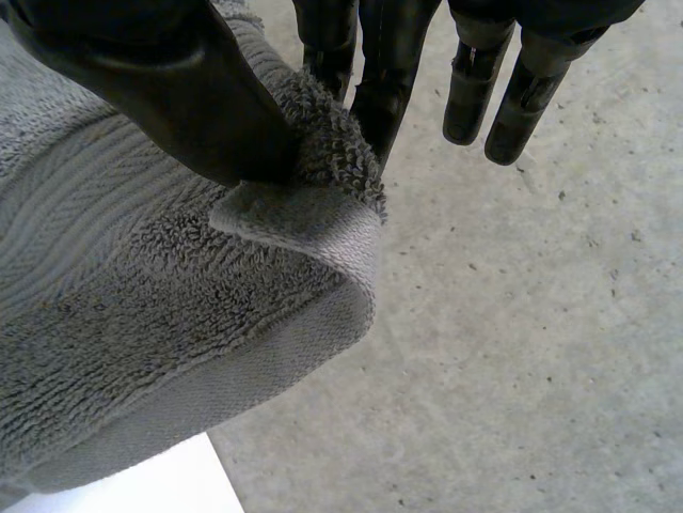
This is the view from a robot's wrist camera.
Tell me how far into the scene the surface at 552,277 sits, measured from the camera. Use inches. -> About 22.0 inches from the camera.
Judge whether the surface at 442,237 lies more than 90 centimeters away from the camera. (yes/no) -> no
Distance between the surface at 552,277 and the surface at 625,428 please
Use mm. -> 215 millimeters or so.
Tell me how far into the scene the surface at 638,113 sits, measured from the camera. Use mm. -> It's roughly 549 millimeters from the lens.
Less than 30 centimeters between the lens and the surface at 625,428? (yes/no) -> no
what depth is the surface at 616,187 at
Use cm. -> Close to 55.0 centimeters.
